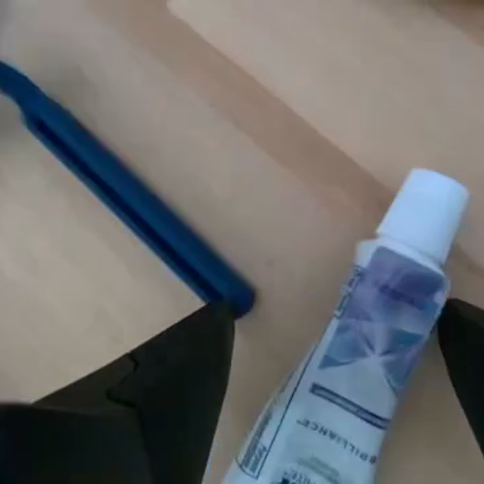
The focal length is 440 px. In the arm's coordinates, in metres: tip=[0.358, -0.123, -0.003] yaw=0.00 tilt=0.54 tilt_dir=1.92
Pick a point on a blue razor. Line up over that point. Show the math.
Blue razor: at (109, 202)
Spot straight below the gripper: (339, 321)
Offset right in the picture ≈ -0.063 m
Offset up in the picture ≈ 0.033 m
Picture right, in the arm's axes = (cos(yaw), sin(yaw)) = (cos(0.00), sin(0.00)) = (1.000, 0.000)
Picture up, in the arm's axes = (-sin(yaw), cos(yaw)) = (0.000, 1.000)
Move = offset right × picture right + offset up × picture up = -0.063 × (1.000, 0.000) + 0.033 × (0.000, 1.000) = (-0.063, 0.033) m
New position = tip + move = (0.358, -0.123) + (-0.063, 0.033) = (0.295, -0.090) m
Distance to move = √((-0.063)² + 0.033²) = 0.071 m
Lined up before moving (within 0.02 m)? 0.071 ≥ 0.02, so no
